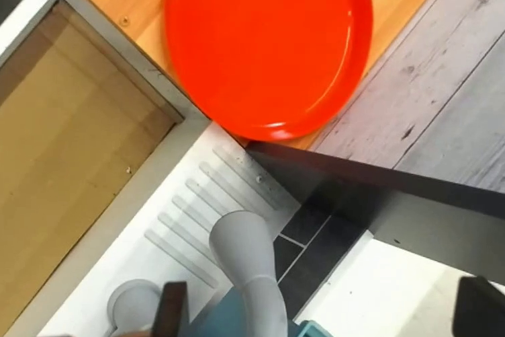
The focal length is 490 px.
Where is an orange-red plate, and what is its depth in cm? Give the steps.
Position in the image: (268, 56)
Opposite edges: (175, 69), (363, 69)
Span in the image = 363 − 175 = 188 px
Physical span ≈ 16.4 cm
Depth = focal length × physical span / span in the image = 490 × 16.4 / 188 = 42.7 cm
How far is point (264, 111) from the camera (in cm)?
42.0
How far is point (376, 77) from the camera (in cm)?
43.2
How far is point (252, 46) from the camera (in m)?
0.405
